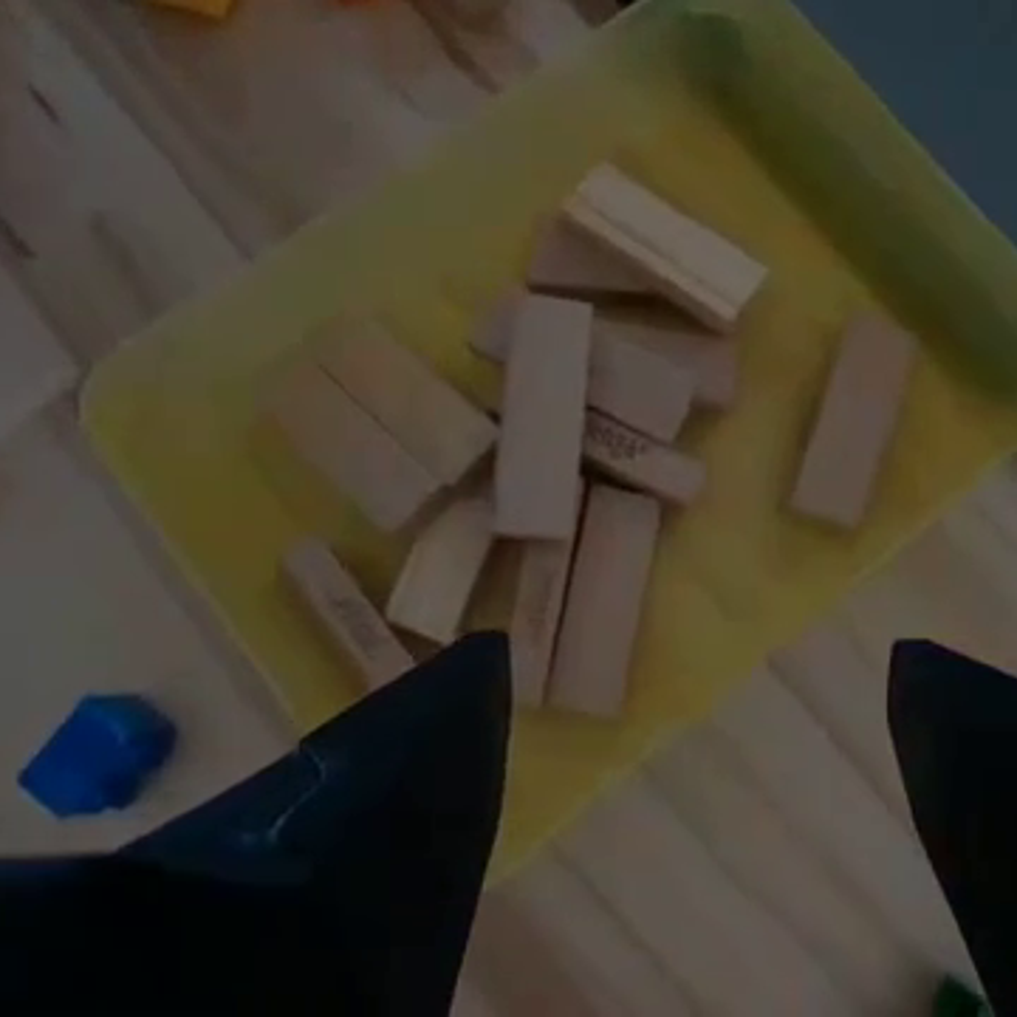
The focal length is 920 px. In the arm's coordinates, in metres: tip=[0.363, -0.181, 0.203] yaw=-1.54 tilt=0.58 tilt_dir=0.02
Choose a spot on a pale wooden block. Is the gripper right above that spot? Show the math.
Pale wooden block: pixel (549, 337)
Going straight down, the gripper lands at: (652, 700)
Error right in the image ≈ -0.035 m
Error up in the image ≈ 0.113 m
Image right, in the arm's axes = (cos(yaw), sin(yaw)) = (cos(-1.54), sin(-1.54)) = (0.031, -1.000)
Image up, in the arm's axes = (-sin(yaw), cos(yaw)) = (1.000, 0.031)
Move = error right × image right + error up × image up = -0.035 × (0.031, -1.000) + 0.113 × (1.000, 0.031) = (0.112, 0.039) m
Goal = tip + move = (0.363, -0.181) + (0.112, 0.039) = (0.475, -0.142) m
Distance to move = √(0.112² + 0.039²) = 0.119 m
Lined up (within 0.02 m)? 0.119 ≥ 0.02, so no
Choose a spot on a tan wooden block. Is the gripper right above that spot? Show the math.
Tan wooden block: pixel (450, 552)
Going straight down, the gripper lands at: (652, 700)
Error right in the image ≈ -0.068 m
Error up in the image ≈ 0.047 m
Image right, in the arm's axes = (cos(yaw), sin(yaw)) = (cos(-1.54), sin(-1.54)) = (0.031, -1.000)
Image up, in the arm's axes = (-sin(yaw), cos(yaw)) = (1.000, 0.031)
Move = error right × image right + error up × image up = -0.068 × (0.031, -1.000) + 0.047 × (1.000, 0.031) = (0.045, 0.069) m
Goal = tip + move = (0.363, -0.181) + (0.045, 0.069) = (0.408, -0.112) m
Distance to move = √(0.045² + 0.069²) = 0.082 m
Lined up (within 0.02 m)? 0.082 ≥ 0.02, so no
